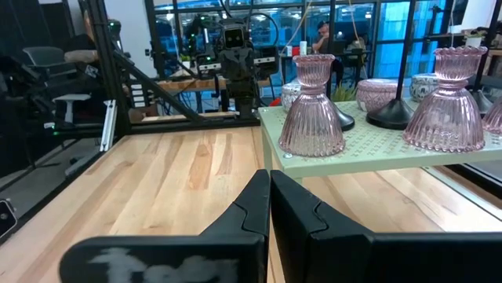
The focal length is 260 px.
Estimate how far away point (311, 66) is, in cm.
23.7
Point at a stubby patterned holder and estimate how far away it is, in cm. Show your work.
Location: (311, 138)
Edge pixels: (304, 56), (312, 156)
Apparent span = √((312 − 304)² + (156 − 56)²) = 100 px
Actual span ≈ 9.5 cm
Distance from the camera = focal length × actual span / apparent span = 260 × 9.5 / 100 = 24.7 cm
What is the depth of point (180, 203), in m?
0.418
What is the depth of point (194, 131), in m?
0.753
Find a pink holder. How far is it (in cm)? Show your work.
Location: (445, 126)
Edge pixels: (443, 151), (446, 48)
Apparent span = √((446 − 443)² + (151 − 48)²) = 103 px
Actual span ≈ 9.8 cm
Distance from the camera = focal length × actual span / apparent span = 260 × 9.8 / 103 = 24.7 cm
